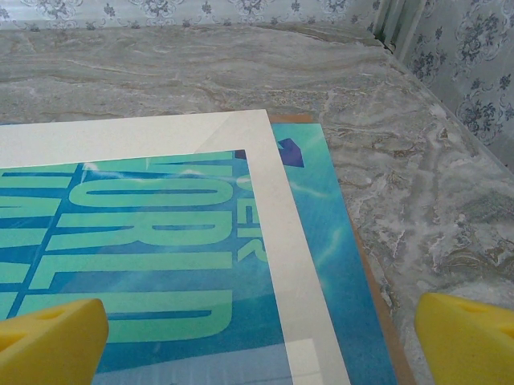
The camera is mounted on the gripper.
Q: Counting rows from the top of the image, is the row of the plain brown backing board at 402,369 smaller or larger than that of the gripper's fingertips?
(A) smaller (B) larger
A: (B)
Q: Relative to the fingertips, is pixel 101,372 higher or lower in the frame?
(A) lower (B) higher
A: (A)
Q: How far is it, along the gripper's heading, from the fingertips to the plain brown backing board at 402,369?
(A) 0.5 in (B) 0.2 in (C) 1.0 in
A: (C)
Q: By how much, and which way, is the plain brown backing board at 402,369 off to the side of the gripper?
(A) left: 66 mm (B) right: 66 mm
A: (B)
